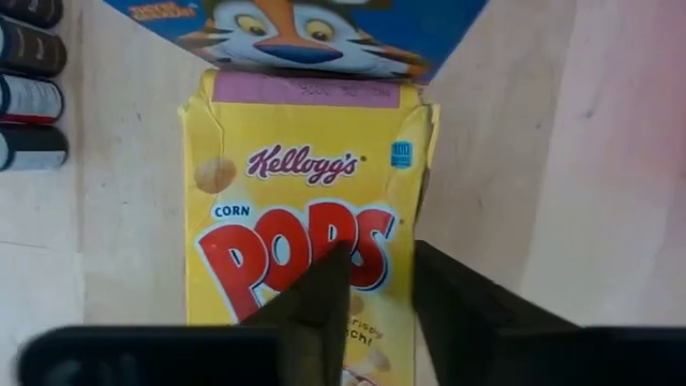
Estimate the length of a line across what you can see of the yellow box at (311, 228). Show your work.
Physical size ≈ 6.4 cm
Edges: (185, 217), (413, 238)
Size in the image = √((413 - 185)² + (238 - 217)²) = 229 px
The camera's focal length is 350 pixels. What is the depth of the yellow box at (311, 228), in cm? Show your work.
Distance = focal length · physical size / size in the image = 350 · 6.4 / 229 = 9.8 cm
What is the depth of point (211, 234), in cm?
9.8
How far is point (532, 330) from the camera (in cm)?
4.8
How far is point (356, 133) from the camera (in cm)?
9.2
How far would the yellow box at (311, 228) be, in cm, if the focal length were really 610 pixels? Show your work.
Distance = focal length · physical size / size in the image = 610 · 6.4 / 229 = 17.0 cm
